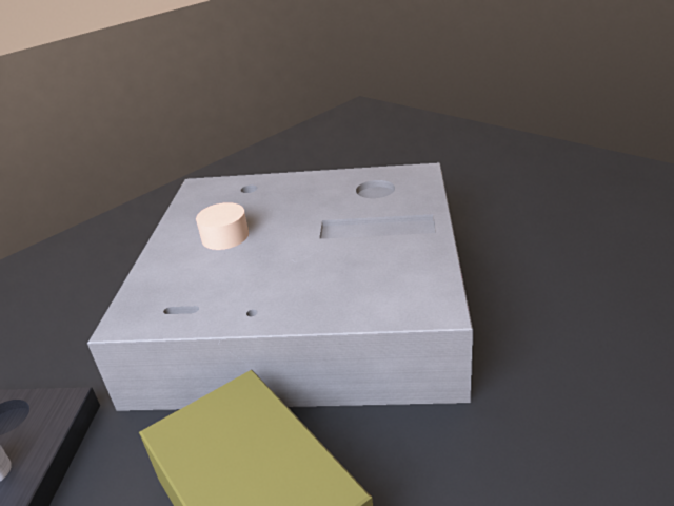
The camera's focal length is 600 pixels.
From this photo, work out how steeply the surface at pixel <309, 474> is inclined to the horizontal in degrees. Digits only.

0

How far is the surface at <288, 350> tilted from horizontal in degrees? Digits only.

90

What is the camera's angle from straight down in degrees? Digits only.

57

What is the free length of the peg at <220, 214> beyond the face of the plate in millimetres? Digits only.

14

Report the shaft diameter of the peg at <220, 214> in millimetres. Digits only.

25

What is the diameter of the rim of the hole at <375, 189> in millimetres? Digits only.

23

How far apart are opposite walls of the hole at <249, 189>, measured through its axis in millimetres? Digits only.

10

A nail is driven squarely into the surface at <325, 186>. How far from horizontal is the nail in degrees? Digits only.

90

